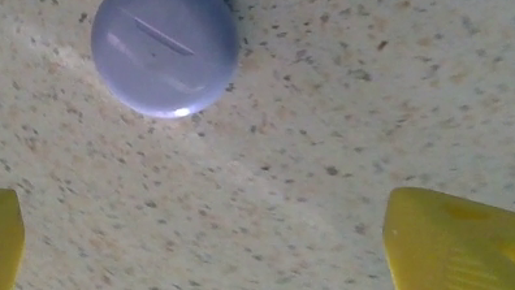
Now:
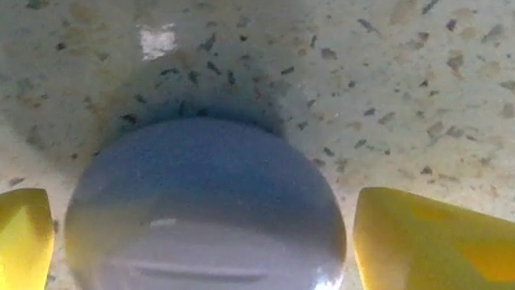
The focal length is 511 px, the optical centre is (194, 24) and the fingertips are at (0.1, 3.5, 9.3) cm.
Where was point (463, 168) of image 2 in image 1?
[304, 86]
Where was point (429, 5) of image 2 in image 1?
out of view
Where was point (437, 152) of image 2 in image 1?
[296, 68]
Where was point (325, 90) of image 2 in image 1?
[260, 3]
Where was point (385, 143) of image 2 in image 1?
[275, 50]
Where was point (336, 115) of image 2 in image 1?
[258, 20]
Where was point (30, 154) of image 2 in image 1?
out of view
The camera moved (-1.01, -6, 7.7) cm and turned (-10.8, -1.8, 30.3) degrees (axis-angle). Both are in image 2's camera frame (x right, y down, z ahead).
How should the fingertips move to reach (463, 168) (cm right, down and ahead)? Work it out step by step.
Match in image 1: (304, 86)
Lens distortion: small
Without the rotation = (304, 86) rotated by (10.8, 1.8, -30.3) degrees = (312, -75)
Shift in y = -75 - 168 = -243 px
Pixels from centre = -75 - 24 = -99 px
Depth = (focal length * move down - pixels from centre * move ahead) / shift = (511 * (-6) - (-99) * 7.7) / (-243) = (-3066 - (-762.3)) / (-243) = -2303.7 / (-243) = 9.5 cm
Right of the camera = (x - centre x) * depth / focal length = (463 - 194) * 9.5 / 511 = 5.0 cm
Down from the camera = (y - centre y) * depth / focal length = (168 - 24) * 9.5 / 511 = 2.7 cm
Offset = (right, down, depth) - fingertips = (5.0, 2.7, 9.5) - (0.1, 3.5, 9.3) = (4.9, -0.8, 0.2) cm
Between the fingers? maybe
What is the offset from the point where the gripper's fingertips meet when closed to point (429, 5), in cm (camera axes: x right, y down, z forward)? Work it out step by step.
Match in image 1: out of view, so can't triangulate
Depth: about 7.8 cm
Right of the camera = (x - centre x) * depth / focal length = (429 - 194) * 7.8 / 511 = 3.6 cm
Down from the camera = (y - centre y) * depth / focal length = (5 - 24) * 7.8 / 511 = -0.3 cm
Offset = (right, down, depth) - fingertips = (3.6, -0.3, 7.8) - (0.1, 3.5, 9.3) = (3.5, -3.8, -1.5) cm
Between the fingers? no
